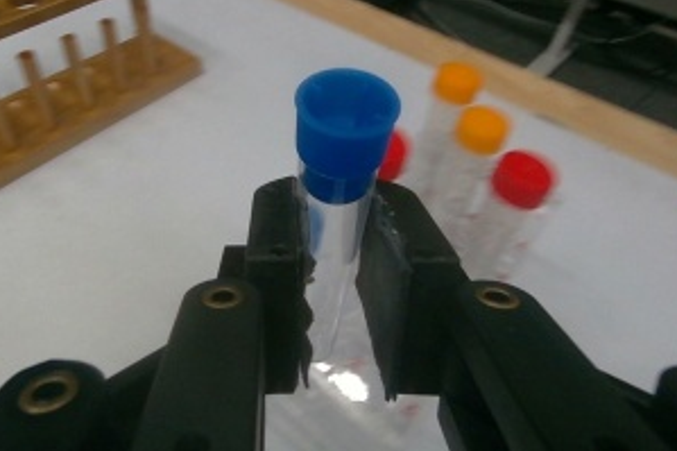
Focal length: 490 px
- Say someone nudges the orange cap @ column 458, row 82 straight toward the middle of the picture. Would it slide right or left? Return JSON.
- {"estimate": "left"}
- If the rule is 'grab the orange cap @ column 458, row 82 unless it is closer to the camera than the blue-capped tube', should the orange cap @ column 458, row 82 be grabbed? Return JSON.
- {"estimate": "yes"}
- Which direction should the blue-capped tube be nudged, right or left, to bring it sideways toward the orange cap @ column 458, row 82 in the picture? Return JSON.
- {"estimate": "right"}
- With focus locked on the orange cap @ column 458, row 82, does the blue-capped tube sit behind the focus or in front of the focus? Return JSON.
- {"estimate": "in front of the focus"}
